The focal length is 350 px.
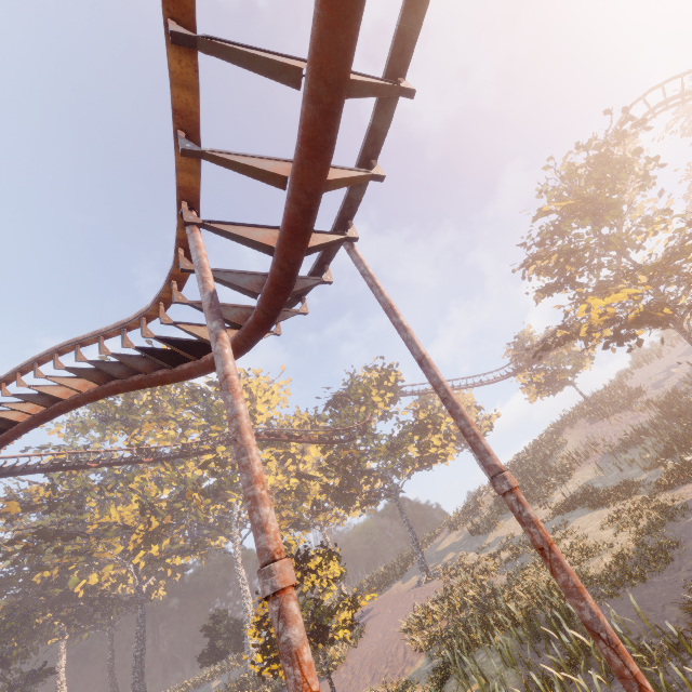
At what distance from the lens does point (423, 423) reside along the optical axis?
106 feet

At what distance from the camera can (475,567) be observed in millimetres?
24812

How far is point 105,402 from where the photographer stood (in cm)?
4481

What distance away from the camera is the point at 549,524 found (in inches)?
914

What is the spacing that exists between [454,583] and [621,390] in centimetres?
2945

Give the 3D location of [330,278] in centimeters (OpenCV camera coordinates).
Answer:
(-26, -110, 565)

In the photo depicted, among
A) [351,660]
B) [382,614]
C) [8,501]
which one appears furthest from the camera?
[8,501]

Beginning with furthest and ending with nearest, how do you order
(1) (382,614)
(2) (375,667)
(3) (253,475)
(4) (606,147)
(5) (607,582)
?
1. (1) (382,614)
2. (2) (375,667)
3. (4) (606,147)
4. (5) (607,582)
5. (3) (253,475)

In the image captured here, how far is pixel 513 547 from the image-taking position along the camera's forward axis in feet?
76.0

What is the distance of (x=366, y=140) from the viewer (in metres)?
4.14

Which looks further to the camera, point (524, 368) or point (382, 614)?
point (524, 368)

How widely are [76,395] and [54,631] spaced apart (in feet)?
199

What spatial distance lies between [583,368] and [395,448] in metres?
24.7

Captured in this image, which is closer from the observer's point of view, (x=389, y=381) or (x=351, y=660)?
(x=351, y=660)

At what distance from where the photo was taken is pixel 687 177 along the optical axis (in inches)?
1965

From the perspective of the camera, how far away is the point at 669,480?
1709 centimetres

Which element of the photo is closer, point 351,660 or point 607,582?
point 607,582

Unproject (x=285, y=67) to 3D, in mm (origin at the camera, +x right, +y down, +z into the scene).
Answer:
(-486, -2254, 2801)

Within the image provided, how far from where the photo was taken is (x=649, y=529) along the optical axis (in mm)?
14539

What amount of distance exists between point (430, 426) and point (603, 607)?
64.2 ft

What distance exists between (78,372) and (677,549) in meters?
19.4

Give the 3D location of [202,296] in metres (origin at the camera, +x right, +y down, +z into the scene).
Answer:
(-1.36, -0.47, 3.28)

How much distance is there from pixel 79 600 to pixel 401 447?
4731 cm
